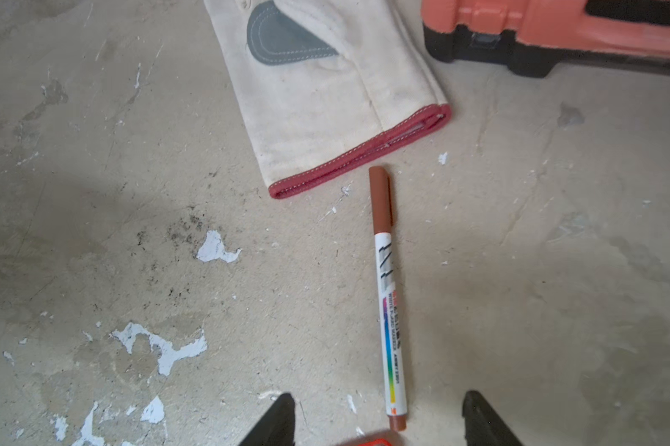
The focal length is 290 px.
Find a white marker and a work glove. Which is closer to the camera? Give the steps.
White marker: at (389, 311), depth ≈ 16.0 cm
Work glove: at (323, 106), depth ≈ 19.6 cm
Compare the depths: 16.0 < 19.6
Closer to the camera: white marker
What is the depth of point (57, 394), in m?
0.18
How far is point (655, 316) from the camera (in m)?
0.15
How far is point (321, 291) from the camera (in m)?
0.18
